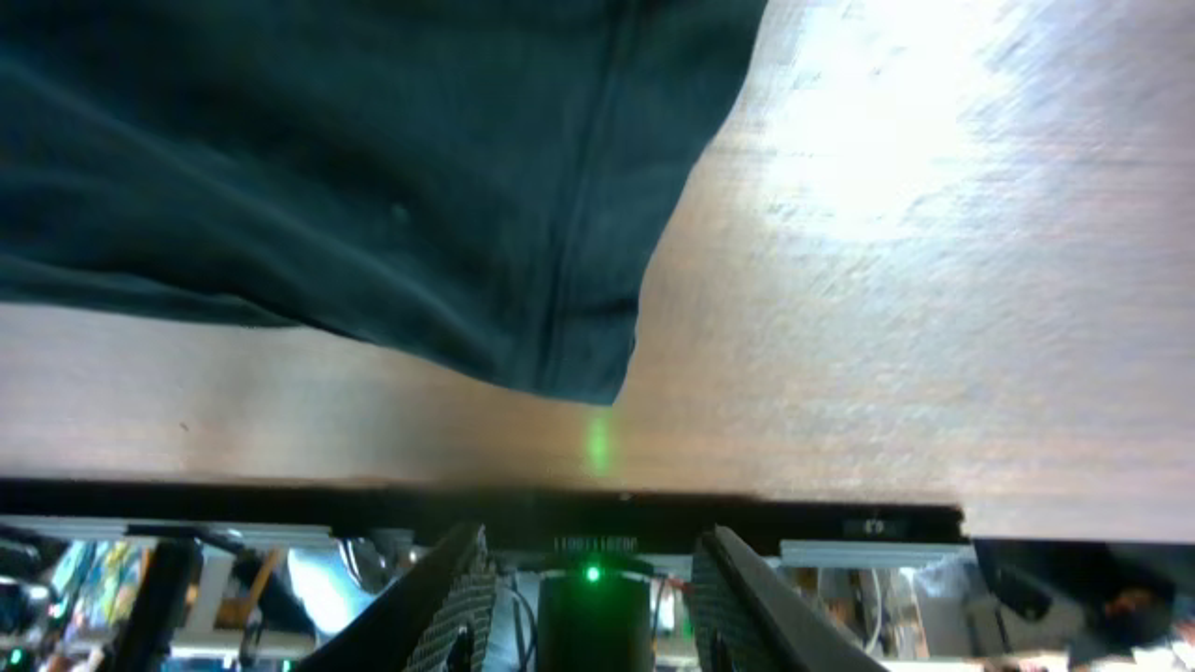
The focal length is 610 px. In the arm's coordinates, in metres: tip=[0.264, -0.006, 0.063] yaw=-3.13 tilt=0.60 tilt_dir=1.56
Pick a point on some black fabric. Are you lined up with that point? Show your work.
Black fabric: pixel (383, 170)
Where the gripper would land if lowered vertically: (600, 199)
Offset right in the image ≈ -0.046 m
Offset up in the image ≈ 0.008 m
Image right, in the arm's axes = (cos(yaw), sin(yaw)) = (cos(-3.13), sin(-3.13)) = (-1.000, -0.012)
Image up, in the arm's axes = (-sin(yaw), cos(yaw)) = (0.012, -1.000)
Move = offset right · image right + offset up · image up = -0.046 · (-1.000, -0.012) + 0.008 · (0.012, -1.000) = (0.046, -0.007) m
Goal = tip + move = (0.264, -0.006) + (0.046, -0.007) = (0.310, -0.013) m
Length of the move = √(0.046² + (-0.007)²) = 0.047 m
Lined up (within 0.02 m)? 0.047 ≥ 0.02, so no
